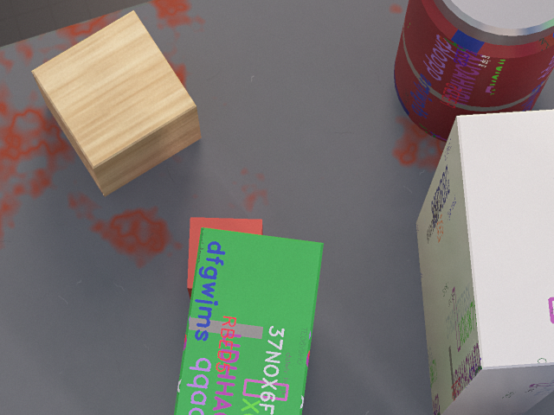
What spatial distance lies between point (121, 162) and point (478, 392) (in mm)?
190

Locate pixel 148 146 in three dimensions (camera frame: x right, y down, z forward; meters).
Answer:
(-0.055, -0.026, 0.725)

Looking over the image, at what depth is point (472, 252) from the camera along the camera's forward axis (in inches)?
22.66

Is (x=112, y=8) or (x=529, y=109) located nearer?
(x=529, y=109)

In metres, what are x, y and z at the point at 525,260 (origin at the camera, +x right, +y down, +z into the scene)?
(0.085, 0.018, 0.575)

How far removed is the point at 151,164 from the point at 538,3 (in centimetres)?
21.0

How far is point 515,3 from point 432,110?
112mm

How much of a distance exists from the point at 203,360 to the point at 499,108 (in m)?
0.204

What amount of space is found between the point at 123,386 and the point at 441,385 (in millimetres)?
142

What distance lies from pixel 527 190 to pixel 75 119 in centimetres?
21.7

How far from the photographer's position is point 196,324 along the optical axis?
56.4cm

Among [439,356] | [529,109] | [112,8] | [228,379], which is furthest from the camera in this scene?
[112,8]

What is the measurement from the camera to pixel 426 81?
2.291 ft

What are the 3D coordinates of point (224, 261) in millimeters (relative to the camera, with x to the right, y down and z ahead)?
(-18, 18, 569)

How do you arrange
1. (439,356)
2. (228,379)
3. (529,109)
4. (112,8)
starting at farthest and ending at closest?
(112,8) → (529,109) → (439,356) → (228,379)

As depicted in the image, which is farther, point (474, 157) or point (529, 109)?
point (529, 109)

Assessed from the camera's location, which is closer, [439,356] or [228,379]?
[228,379]

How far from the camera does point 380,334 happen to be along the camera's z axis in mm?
742

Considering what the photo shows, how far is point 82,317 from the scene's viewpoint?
743 millimetres

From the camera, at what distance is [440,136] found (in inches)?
29.56

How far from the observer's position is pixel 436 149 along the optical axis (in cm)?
76.2

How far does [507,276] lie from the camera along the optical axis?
1.882 feet

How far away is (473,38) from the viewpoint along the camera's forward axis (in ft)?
2.076
